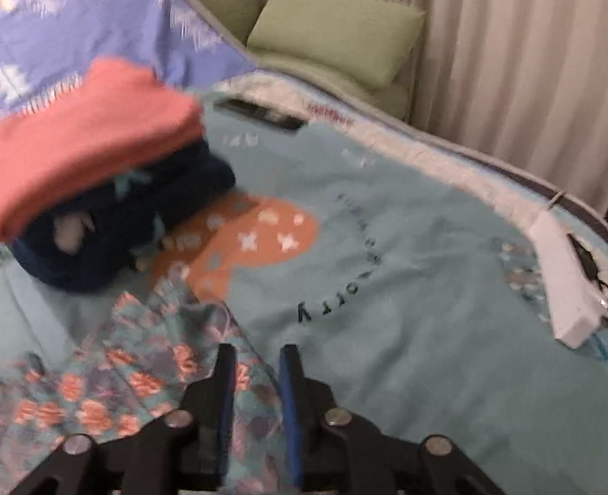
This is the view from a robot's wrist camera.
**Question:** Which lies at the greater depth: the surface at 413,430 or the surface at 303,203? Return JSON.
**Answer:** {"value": "surface at 303,203"}

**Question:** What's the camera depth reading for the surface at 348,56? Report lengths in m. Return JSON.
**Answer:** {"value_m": 0.828}

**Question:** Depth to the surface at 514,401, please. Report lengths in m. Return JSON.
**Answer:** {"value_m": 0.185}

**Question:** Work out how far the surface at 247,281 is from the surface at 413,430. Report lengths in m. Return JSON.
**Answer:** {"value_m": 0.154}

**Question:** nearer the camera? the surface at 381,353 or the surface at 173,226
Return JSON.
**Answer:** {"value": "surface at 381,353"}

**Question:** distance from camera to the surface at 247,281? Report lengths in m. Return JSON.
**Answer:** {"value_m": 0.237}

